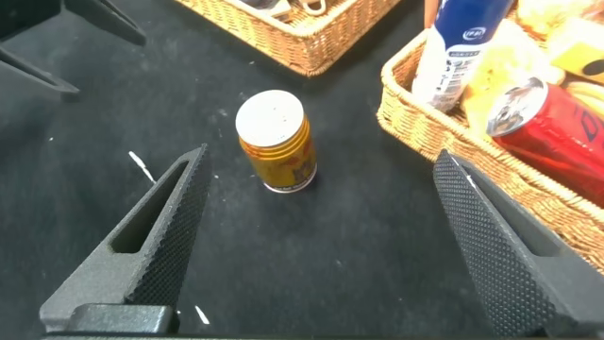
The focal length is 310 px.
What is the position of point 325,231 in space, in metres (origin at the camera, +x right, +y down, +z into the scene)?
(0.025, 0.058, 0.304)

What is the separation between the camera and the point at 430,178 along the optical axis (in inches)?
12.34

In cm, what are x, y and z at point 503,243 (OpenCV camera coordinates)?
(5.5, 1.9, 8.3)

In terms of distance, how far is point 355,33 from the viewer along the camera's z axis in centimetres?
40.6

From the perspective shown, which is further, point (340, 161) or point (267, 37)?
point (267, 37)

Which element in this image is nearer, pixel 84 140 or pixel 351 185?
pixel 351 185

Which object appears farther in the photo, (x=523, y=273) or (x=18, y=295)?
(x=18, y=295)

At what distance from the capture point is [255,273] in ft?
0.969

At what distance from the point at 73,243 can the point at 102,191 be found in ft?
0.211

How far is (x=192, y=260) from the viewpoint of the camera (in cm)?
31.1

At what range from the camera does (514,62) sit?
0.288 metres

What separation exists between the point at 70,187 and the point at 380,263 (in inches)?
14.72

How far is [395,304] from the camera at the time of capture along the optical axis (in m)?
0.265

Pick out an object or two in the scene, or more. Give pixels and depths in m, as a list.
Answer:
- can (275, 141): 0.254 m

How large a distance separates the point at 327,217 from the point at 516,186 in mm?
167

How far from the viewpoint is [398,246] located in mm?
287

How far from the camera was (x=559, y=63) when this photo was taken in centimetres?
27.1

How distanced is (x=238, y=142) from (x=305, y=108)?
92 millimetres
